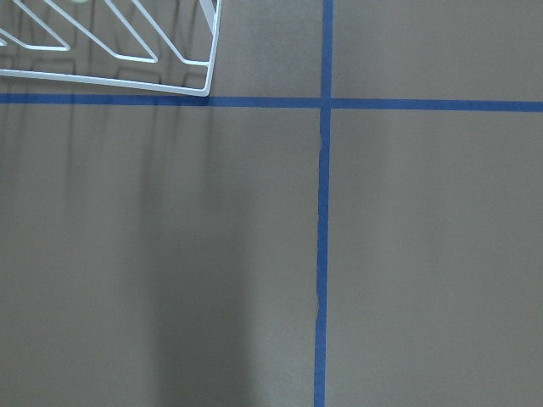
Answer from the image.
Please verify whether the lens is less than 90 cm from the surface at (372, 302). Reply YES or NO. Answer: YES
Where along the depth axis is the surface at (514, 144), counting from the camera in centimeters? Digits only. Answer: 36.7
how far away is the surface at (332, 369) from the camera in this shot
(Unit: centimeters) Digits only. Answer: 35.8
